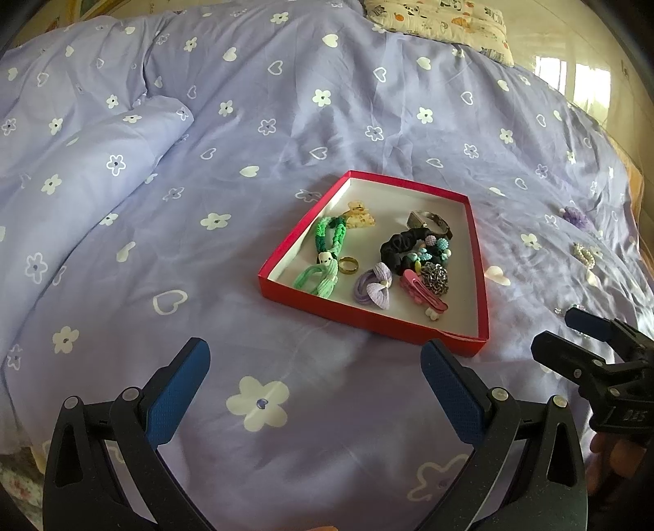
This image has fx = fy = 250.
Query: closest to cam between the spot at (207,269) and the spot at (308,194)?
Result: The spot at (207,269).
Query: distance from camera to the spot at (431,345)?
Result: About 0.100 meters.
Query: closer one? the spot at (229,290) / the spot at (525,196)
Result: The spot at (229,290).
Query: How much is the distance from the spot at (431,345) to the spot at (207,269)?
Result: About 0.237 meters.
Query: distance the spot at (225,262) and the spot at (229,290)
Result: About 0.046 meters.
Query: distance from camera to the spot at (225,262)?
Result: About 0.271 meters.
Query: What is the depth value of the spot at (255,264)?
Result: About 0.270 meters.
